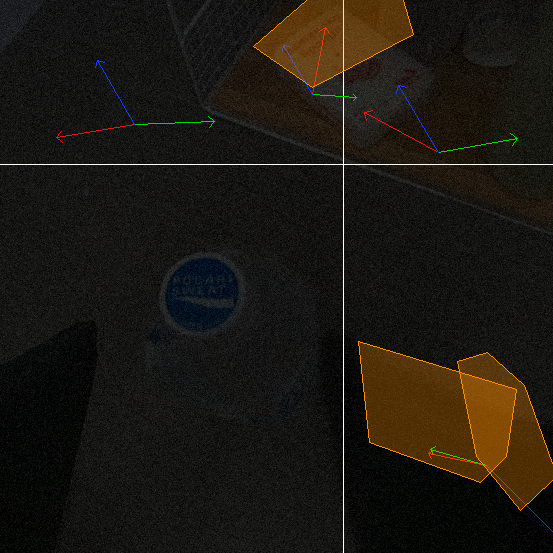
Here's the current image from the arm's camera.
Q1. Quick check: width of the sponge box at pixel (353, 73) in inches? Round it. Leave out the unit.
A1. 3

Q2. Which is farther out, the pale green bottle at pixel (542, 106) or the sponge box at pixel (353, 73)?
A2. sponge box

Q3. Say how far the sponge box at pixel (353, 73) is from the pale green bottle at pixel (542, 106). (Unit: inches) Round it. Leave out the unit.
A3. 5

